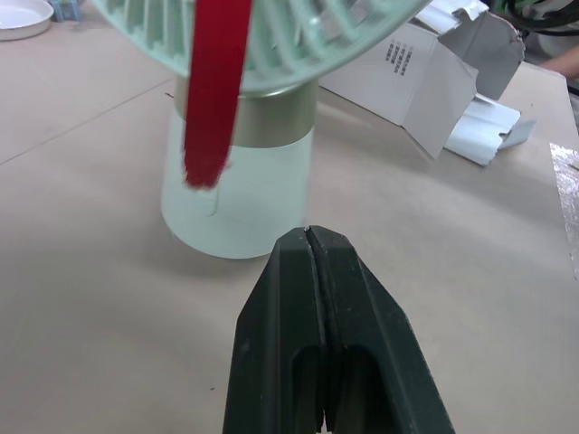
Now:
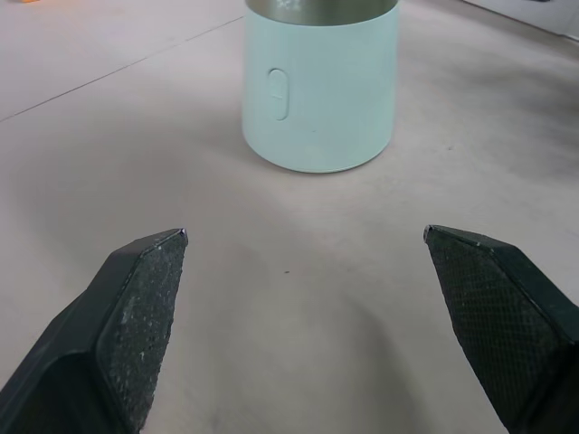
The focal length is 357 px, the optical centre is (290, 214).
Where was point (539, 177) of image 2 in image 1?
[392, 259]
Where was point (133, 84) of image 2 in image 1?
[2, 189]
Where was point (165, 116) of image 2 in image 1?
[50, 229]
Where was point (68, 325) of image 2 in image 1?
on the gripper
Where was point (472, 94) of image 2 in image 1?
[337, 183]
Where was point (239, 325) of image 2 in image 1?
out of view
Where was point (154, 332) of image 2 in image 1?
on the gripper
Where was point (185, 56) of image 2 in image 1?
[62, 150]
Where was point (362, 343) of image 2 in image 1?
out of view
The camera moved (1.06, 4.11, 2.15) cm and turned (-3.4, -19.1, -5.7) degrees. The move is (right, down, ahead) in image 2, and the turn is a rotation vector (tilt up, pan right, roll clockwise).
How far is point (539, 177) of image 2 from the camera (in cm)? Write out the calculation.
Match in image 1: (392, 259)
Lens distortion: small
Without the rotation = (392, 259) rotated by (3.4, 19.1, 5.7) degrees = (534, 261)
Disparity in y = 261 - 177 = 84 px
Pixels from centre = 261 - 214 = 47 px
Depth = (focal length * move down - pixels from centre * move ahead) / disparity = (357 * 4.11 - 47 * 2.15) / 84 = (1467.27 - 101.05) / 84 = 1366.22 / 84 = 16.3 cm
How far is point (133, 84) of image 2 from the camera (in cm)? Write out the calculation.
Match in image 1: (2, 189)
Lens distortion: small
Without the rotation = (2, 189) rotated by (3.4, 19.1, 5.7) degrees = (164, 155)
Disparity in y = 155 - 84 = 71 px
Pixels from centre = 155 - 214 = -59 px
Depth = (focal length * move down - pixels from centre * move ahead) / disparity = (357 * 4.11 - (-59) * 2.15) / 71 = (1467.27 - (-126.85)) / 71 = 1594.12 / 71 = 22.5 cm
